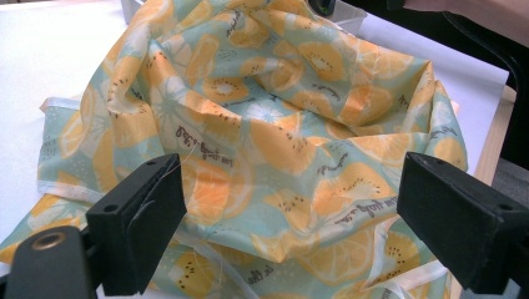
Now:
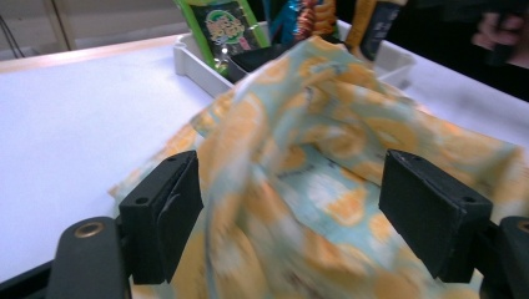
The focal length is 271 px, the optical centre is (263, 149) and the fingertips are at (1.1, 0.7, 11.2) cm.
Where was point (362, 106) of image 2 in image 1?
[293, 32]
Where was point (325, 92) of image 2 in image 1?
[260, 23]
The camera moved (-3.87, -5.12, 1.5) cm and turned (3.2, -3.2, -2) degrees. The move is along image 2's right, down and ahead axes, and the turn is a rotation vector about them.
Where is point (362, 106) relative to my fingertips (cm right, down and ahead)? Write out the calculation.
Match in image 1: (293, 32)
Lens distortion: small
With the camera's turn undone = (293, 32) rotated by (-3.2, 3.2, 2) degrees = (311, 50)
Disparity in y = 50 - 106 = -56 px
Pixels from centre = 50 - 149 = -99 px
Depth = (focal length * move down - pixels from centre * move ahead) / disparity = (271 * (-5.12) - (-99) * 1.5) / (-56) = (-1387.52 - (-148.5)) / (-56) = -1239.02 / (-56) = 22.1 cm
Right of the camera = (x - centre x) * depth / focal length = (362 - 263) * 22.1 / 271 = 8.1 cm
Down from the camera = (y - centre y) * depth / focal length = (106 - 149) * 22.1 / 271 = -3.5 cm
Offset = (right, down, depth) - fingertips = (8.1, -3.5, 22.1) - (1.1, 0.7, 11.2) = (7.0, -4.2, 10.9) cm
Between the fingers? no
